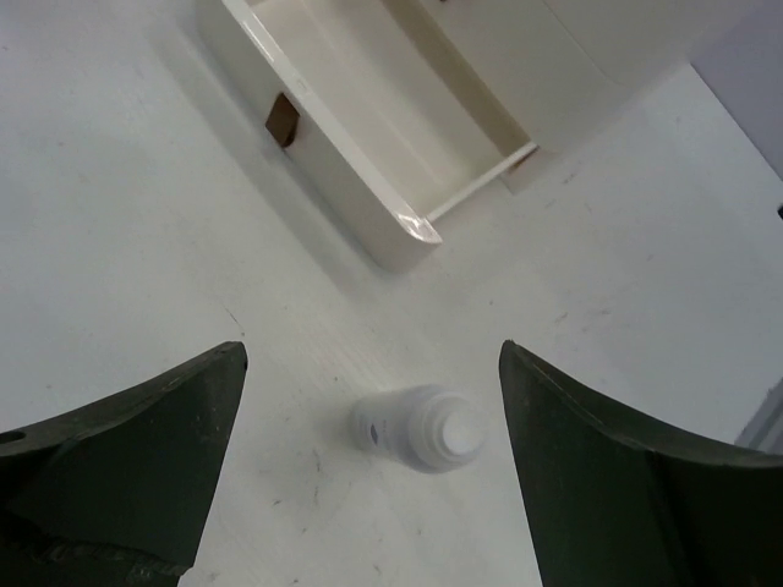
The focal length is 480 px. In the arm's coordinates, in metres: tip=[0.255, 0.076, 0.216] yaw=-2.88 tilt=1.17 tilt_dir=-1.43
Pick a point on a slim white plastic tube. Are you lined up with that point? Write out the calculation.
Slim white plastic tube: pixel (422, 428)
Where the gripper would land, going straight down: (306, 396)
Error right in the image ≈ 0.037 m
Error up in the image ≈ -0.022 m
Image right, in the arm's axes = (cos(yaw), sin(yaw)) = (cos(-2.88), sin(-2.88)) = (-0.966, -0.259)
Image up, in the arm's axes = (-sin(yaw), cos(yaw)) = (0.259, -0.966)
Move = error right · image right + error up · image up = 0.037 · (-0.966, -0.259) + (-0.022) · (0.259, -0.966) = (-0.041, 0.012) m
New position = tip + move = (0.255, 0.076) + (-0.041, 0.012) = (0.214, 0.088) m
Length of the move = √((-0.041)² + 0.012²) = 0.043 m
Lined up (within 0.02 m)? 0.043 ≥ 0.02, so no
